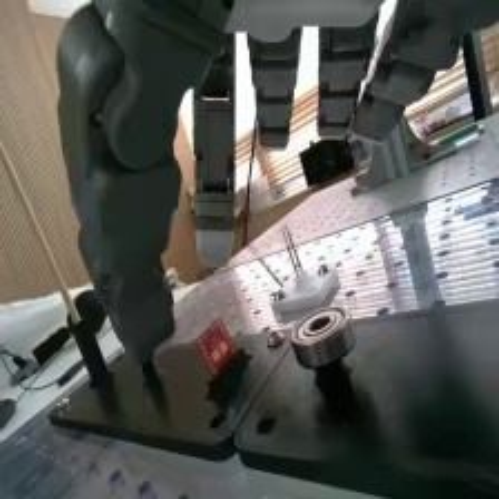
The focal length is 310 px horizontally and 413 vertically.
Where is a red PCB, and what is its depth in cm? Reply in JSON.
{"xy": [217, 348], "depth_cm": 15.4}
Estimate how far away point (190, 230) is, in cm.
355.5
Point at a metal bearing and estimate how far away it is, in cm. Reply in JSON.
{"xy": [324, 337], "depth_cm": 10.9}
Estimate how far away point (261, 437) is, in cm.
10.8
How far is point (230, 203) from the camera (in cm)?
14.8
